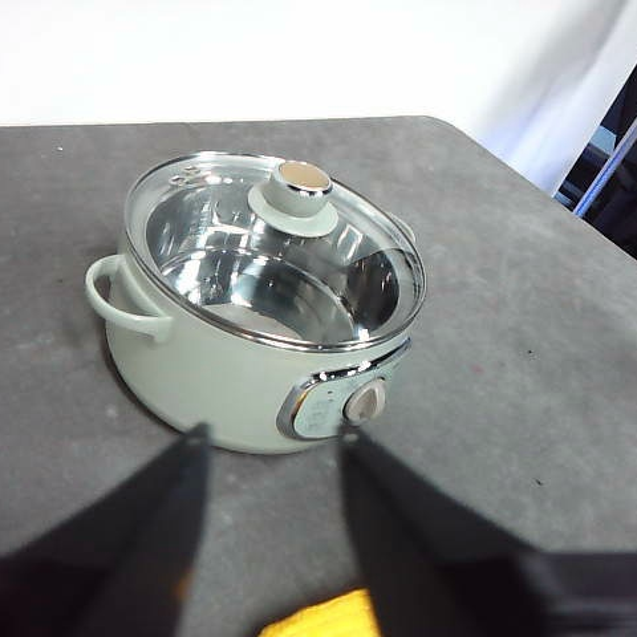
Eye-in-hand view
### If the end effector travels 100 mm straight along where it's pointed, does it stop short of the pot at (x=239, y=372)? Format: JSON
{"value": true}

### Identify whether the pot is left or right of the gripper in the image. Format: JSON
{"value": "left"}

